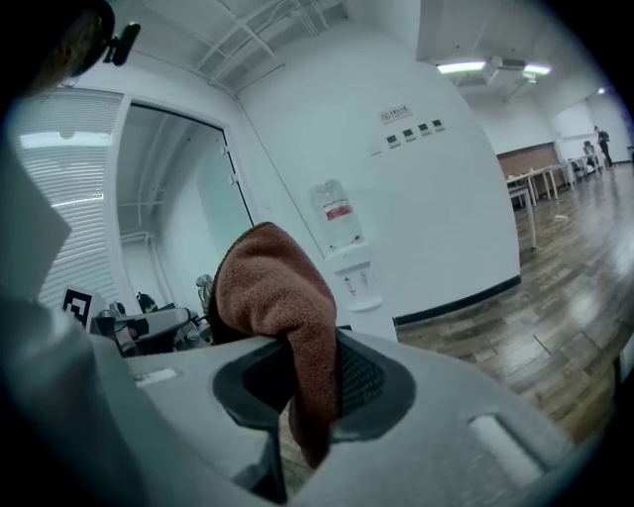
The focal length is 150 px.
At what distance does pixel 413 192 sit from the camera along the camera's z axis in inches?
35.50

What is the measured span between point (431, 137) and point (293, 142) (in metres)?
1.084

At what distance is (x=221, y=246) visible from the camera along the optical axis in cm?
156.8

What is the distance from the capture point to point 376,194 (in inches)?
39.31

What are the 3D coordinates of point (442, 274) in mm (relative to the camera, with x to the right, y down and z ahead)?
(955, 154, 946)

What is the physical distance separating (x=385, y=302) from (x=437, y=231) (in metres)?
0.634

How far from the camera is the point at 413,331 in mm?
1035

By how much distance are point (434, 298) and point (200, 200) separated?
2753mm

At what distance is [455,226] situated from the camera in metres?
0.838

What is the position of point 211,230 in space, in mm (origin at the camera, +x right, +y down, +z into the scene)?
(-1302, -301, 1608)

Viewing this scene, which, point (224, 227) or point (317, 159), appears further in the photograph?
point (224, 227)

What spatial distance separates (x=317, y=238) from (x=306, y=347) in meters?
1.186

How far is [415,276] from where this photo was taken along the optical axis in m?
1.031

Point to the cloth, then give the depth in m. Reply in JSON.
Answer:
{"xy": [281, 297], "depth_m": 0.079}

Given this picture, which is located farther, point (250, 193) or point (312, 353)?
point (250, 193)

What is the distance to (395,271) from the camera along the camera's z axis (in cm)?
108.0

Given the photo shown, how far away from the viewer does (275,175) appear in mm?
1238
